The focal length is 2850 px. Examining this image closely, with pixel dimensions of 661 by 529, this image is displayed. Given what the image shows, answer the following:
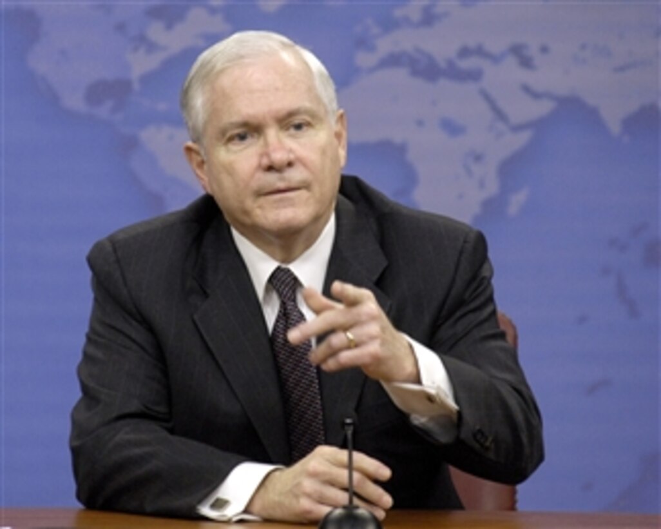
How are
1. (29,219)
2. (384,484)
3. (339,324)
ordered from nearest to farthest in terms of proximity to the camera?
(339,324) < (384,484) < (29,219)

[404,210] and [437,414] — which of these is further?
[404,210]

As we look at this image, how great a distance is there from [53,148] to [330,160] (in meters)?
2.10

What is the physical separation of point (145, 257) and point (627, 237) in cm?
220

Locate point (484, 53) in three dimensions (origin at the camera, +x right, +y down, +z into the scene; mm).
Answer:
(386, -528, 7145)

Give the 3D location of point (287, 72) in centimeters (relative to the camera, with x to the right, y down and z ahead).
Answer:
(-8, -34, 506)

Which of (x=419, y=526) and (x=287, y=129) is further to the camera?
(x=287, y=129)

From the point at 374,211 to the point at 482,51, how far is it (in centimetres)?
175

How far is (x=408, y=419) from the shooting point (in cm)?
455

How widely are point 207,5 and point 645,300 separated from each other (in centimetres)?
133

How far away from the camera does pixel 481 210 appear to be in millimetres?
7160

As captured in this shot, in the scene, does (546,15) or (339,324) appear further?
(546,15)

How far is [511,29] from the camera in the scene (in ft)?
23.5

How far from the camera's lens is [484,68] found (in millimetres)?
7148

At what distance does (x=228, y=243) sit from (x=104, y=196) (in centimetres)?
179

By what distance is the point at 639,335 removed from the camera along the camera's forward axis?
7.24 metres

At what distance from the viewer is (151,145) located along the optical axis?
277 inches

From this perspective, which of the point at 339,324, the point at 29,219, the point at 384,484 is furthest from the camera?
the point at 29,219

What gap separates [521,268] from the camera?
7172 millimetres

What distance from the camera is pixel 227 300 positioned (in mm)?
5094

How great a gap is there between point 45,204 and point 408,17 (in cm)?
101

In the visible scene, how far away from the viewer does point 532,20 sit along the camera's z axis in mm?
7184

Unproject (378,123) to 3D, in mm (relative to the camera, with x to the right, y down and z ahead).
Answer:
(120, -352, 7133)
